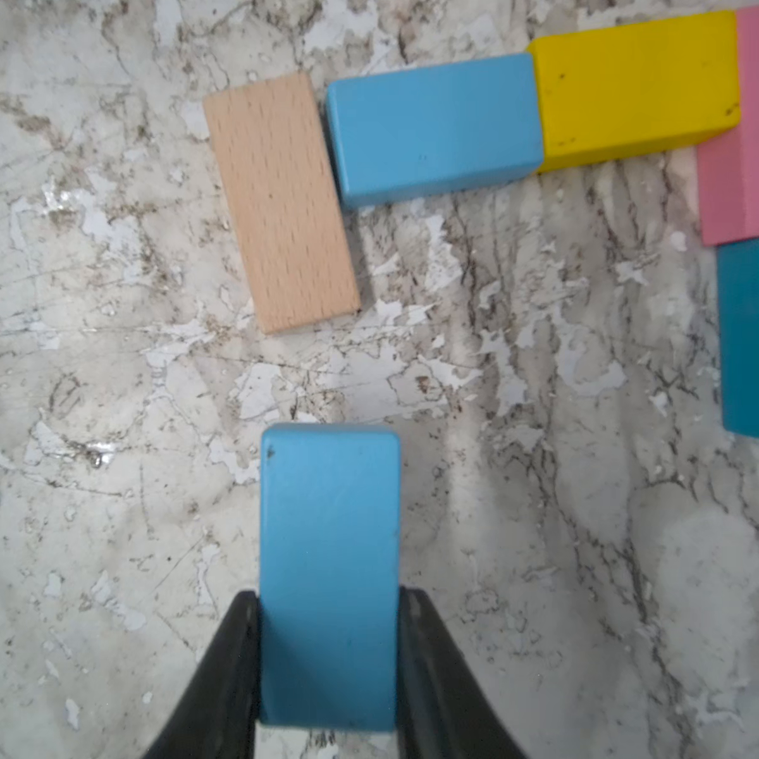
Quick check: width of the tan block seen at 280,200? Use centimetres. roughly 2.9 cm
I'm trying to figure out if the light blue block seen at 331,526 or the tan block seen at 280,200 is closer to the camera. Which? It's the light blue block.
